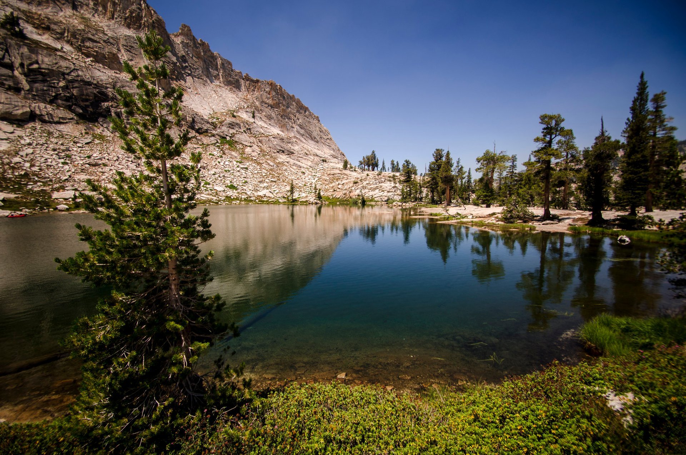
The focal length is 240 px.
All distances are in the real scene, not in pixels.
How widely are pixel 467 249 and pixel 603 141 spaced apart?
5647 cm

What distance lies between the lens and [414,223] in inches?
2721

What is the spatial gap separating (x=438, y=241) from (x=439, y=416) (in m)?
39.5

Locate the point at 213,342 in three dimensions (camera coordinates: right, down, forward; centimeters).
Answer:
(-516, 459, 952)

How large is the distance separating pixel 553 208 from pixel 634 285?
73.0 metres

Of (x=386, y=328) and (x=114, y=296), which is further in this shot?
(x=386, y=328)

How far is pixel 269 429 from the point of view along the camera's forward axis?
7.80m

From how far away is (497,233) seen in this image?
164 ft

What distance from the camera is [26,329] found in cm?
1653

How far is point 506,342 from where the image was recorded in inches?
568

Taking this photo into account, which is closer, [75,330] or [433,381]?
[75,330]

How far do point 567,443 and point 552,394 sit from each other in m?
2.67

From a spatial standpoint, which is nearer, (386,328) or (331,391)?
(331,391)

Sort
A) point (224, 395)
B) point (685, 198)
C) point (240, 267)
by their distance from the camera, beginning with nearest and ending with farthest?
1. point (224, 395)
2. point (685, 198)
3. point (240, 267)

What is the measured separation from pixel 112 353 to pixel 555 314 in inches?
989

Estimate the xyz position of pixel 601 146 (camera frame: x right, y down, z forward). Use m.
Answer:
(43.57, -13.62, 40.19)

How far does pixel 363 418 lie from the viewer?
8234 mm

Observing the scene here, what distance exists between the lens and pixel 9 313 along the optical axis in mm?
18531

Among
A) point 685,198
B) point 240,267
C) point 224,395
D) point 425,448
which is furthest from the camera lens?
point 240,267

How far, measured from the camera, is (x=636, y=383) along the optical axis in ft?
25.4

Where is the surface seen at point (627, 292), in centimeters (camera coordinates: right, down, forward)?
(2369, 537, 1988)

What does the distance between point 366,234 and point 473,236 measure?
2193 centimetres

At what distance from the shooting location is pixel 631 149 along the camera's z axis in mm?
41406
